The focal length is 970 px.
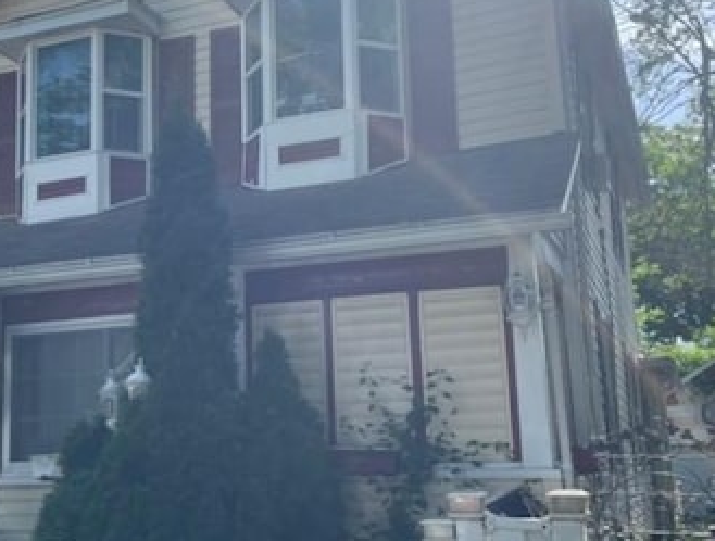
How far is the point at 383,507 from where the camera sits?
7812mm

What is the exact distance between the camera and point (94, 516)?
21.2ft

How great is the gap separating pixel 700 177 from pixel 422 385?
579 inches

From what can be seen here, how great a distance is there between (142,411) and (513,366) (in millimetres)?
2924

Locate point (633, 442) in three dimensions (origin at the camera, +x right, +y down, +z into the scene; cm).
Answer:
(366, 230, 1358)

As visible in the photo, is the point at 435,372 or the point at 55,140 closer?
the point at 435,372

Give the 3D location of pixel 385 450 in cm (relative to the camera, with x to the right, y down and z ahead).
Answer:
(21, 144, 785)

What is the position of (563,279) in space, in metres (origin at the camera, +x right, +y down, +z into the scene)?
(1.94, 0.08, 9.57)

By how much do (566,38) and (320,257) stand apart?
3660mm

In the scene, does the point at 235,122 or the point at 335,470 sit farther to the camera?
the point at 235,122

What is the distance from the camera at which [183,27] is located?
10486mm

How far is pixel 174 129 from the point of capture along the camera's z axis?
300 inches

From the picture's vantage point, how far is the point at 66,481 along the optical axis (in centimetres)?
714

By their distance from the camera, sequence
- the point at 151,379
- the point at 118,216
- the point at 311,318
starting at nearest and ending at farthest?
the point at 151,379
the point at 311,318
the point at 118,216

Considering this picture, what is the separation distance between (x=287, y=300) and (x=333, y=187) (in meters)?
1.36

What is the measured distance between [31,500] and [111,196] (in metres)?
3.28

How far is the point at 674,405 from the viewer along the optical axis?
23.5 meters

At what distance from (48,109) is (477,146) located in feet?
15.4

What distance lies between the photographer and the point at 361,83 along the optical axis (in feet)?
31.0

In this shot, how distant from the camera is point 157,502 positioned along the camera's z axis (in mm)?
6271

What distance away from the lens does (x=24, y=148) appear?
1052cm

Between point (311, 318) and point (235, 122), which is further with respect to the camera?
point (235, 122)

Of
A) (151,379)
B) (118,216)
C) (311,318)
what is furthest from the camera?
(118,216)
